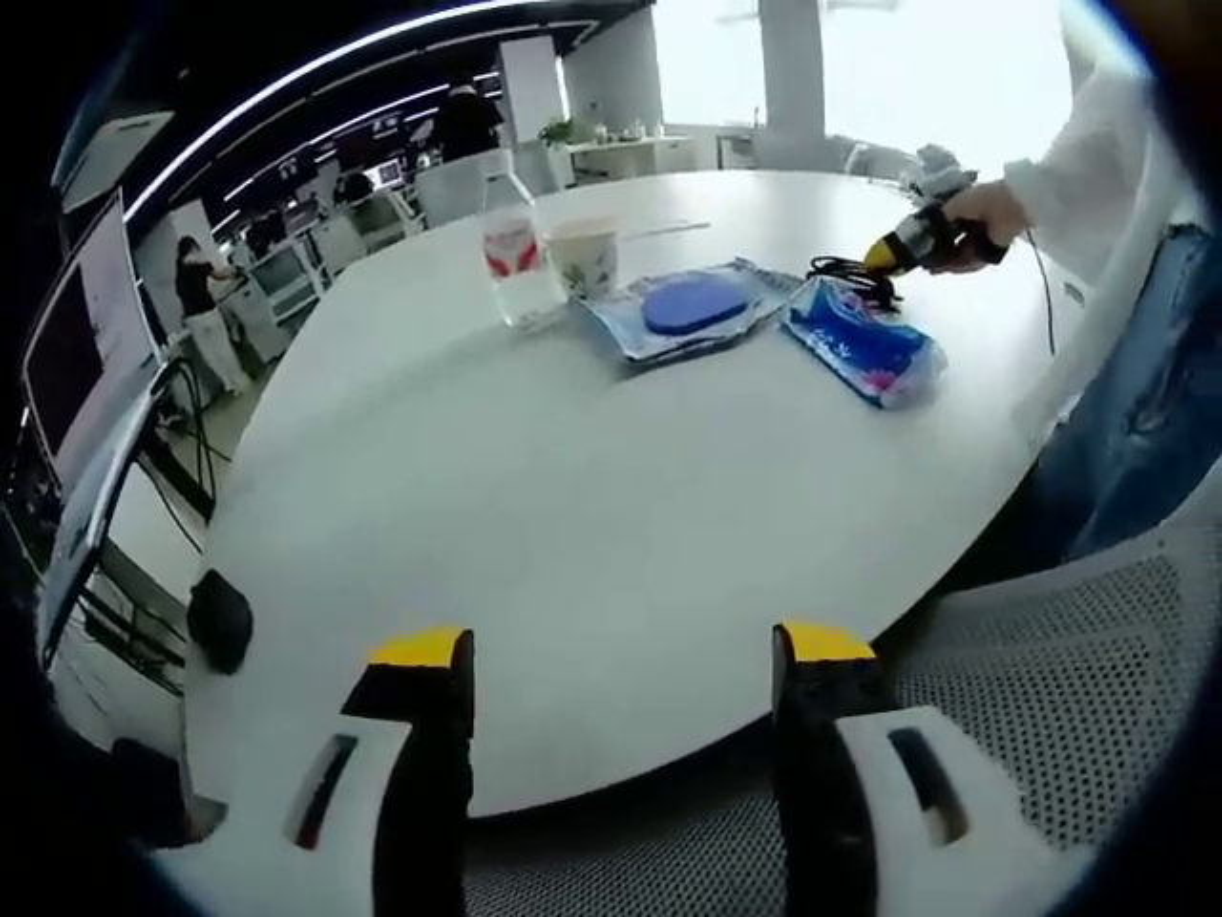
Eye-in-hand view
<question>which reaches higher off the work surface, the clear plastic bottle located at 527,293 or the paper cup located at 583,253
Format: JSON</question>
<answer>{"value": "clear plastic bottle"}</answer>
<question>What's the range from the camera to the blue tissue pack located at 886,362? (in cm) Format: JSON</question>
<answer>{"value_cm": 26.2}</answer>
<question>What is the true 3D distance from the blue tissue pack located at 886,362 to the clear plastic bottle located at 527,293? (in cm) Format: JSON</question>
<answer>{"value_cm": 31.4}</answer>
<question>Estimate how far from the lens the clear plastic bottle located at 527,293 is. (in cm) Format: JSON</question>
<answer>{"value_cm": 34.0}</answer>
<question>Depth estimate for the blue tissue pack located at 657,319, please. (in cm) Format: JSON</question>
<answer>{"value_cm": 33.3}</answer>
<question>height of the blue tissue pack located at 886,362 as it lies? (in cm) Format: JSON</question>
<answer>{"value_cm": 3.8}</answer>
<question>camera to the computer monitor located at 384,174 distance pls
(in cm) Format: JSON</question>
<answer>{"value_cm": 227.2}</answer>
